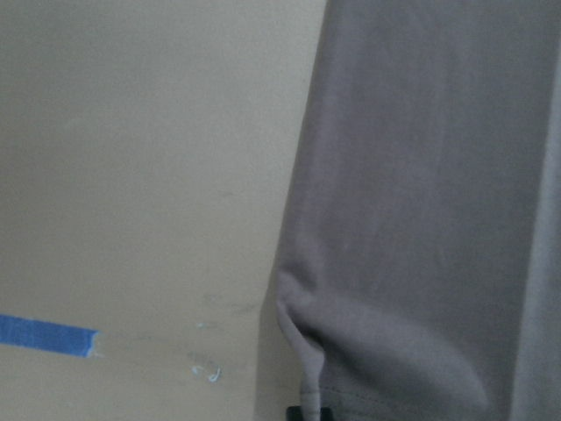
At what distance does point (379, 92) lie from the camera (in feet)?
0.562

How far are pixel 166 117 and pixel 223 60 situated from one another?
3.2cm

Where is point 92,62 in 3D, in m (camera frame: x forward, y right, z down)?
(0.156, -0.072, -0.058)

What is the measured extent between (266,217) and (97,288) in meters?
0.069

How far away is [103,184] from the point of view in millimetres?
155

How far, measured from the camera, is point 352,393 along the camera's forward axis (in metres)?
0.162

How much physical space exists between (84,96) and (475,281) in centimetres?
17.4

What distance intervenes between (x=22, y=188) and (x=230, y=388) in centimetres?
10.8

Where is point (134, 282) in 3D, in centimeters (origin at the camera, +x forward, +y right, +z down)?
(15.4, -5.5, 2.6)

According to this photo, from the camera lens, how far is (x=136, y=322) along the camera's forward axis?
153 mm

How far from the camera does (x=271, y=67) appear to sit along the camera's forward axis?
0.166 m

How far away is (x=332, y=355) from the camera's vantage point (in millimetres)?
161

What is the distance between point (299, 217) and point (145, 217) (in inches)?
2.36

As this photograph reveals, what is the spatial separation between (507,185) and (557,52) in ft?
0.220

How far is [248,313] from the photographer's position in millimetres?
159

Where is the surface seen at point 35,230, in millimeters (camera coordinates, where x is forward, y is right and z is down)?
(150, -91, 6)

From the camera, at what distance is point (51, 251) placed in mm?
151

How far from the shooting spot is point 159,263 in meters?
0.156
